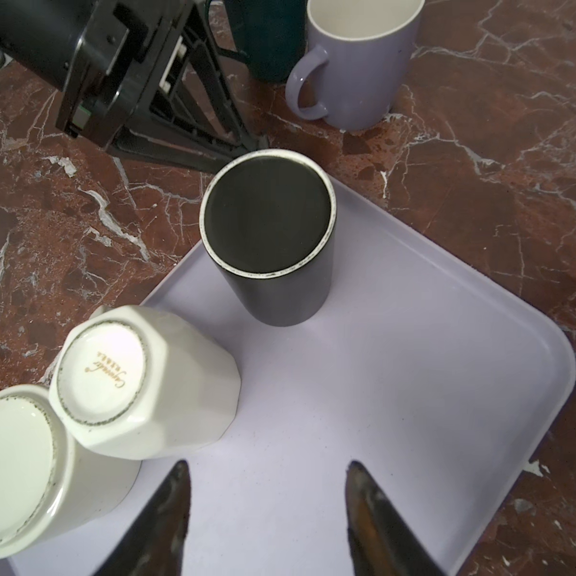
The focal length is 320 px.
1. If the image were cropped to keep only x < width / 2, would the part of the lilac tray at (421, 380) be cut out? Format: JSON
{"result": "yes"}
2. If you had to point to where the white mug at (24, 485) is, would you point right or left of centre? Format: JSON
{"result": "left"}
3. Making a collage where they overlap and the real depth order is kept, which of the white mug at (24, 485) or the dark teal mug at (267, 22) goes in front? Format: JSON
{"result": "the white mug"}
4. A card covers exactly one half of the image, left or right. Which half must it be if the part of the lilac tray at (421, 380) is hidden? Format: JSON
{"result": "right"}
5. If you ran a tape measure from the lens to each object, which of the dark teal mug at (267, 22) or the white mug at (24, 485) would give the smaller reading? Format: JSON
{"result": "the white mug"}
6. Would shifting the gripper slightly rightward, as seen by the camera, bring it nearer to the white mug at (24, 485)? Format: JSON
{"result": "no"}
